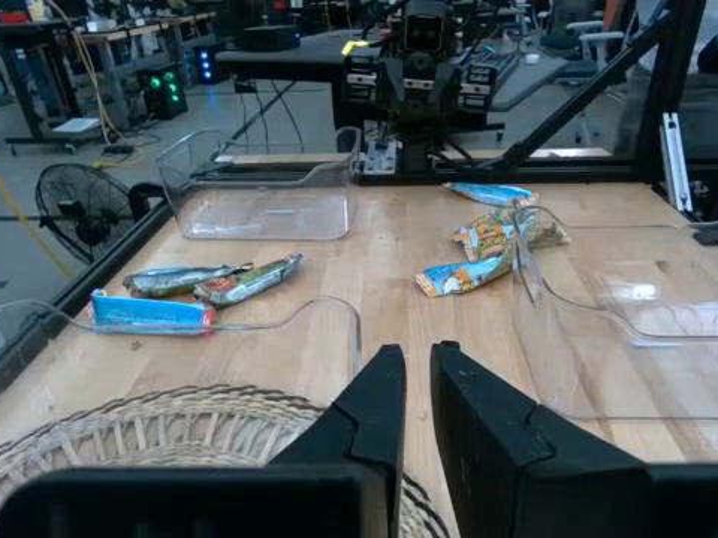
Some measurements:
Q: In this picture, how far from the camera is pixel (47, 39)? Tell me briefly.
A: Pixel (47, 39) sits 339.0 centimetres from the camera.
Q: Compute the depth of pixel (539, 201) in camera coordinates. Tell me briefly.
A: From the viewpoint of this photo, pixel (539, 201) is 71.9 centimetres away.
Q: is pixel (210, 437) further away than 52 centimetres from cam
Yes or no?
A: No.
